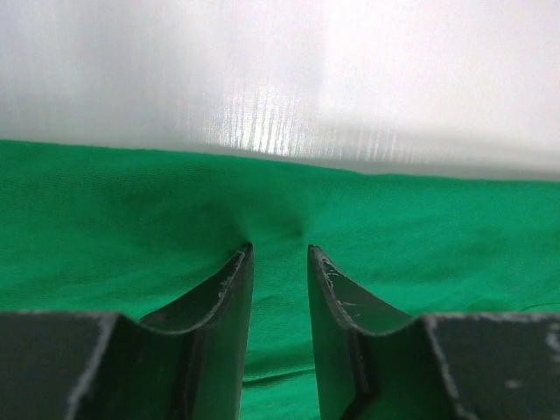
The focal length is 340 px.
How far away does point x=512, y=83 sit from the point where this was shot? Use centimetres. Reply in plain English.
The estimated depth of point x=512, y=83 from the camera is 16.7cm.

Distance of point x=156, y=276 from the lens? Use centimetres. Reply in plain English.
The depth of point x=156, y=276 is 13.9cm.

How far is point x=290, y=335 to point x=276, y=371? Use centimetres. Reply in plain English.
The Euclidean distance from point x=290, y=335 to point x=276, y=371 measures 2.2cm.

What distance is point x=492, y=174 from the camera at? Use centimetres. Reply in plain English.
Looking through the camera, point x=492, y=174 is about 19.8cm away.

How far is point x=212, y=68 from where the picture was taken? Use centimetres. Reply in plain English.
The distance between the lens and point x=212, y=68 is 12.0cm.

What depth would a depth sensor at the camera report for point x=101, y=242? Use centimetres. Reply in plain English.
From the lens, point x=101, y=242 is about 12.7cm away.

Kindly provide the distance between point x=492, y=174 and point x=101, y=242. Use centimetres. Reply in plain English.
The 3D distance between point x=492, y=174 and point x=101, y=242 comes to 20.6cm.

